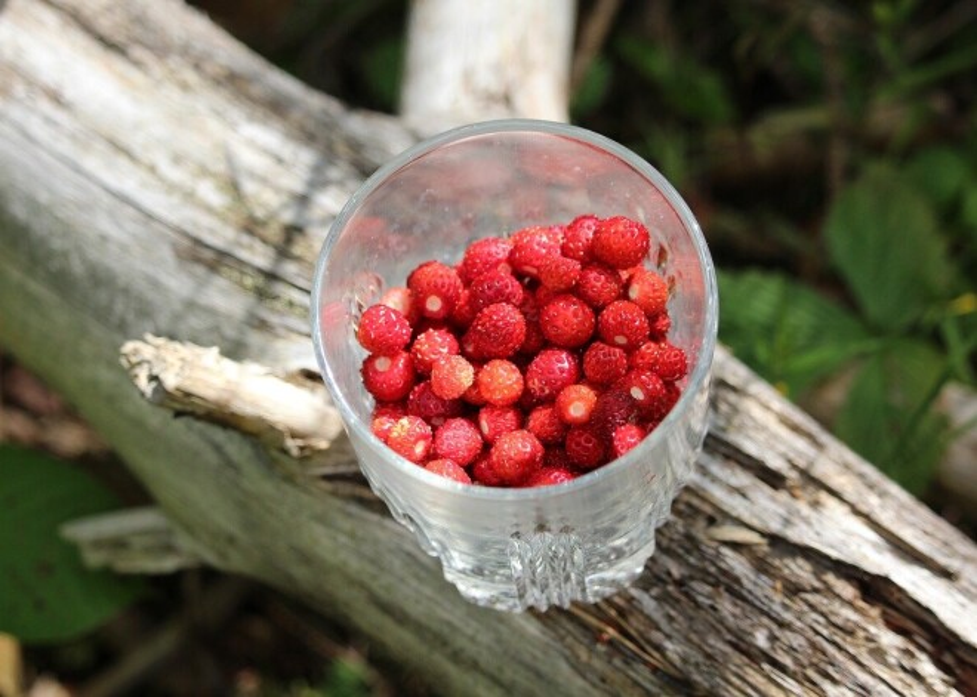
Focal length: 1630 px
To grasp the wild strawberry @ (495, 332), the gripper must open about 0.5 in.
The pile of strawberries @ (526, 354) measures 2.1 in across.
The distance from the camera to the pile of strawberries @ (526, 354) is 11.8 in.
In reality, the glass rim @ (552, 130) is 2.8 in wide.
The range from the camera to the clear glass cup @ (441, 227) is 12.6 in.
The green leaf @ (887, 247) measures 1.1 in across.
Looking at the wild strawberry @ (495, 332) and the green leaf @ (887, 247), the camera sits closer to the wild strawberry.
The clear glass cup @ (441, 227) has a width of 2.8 in.
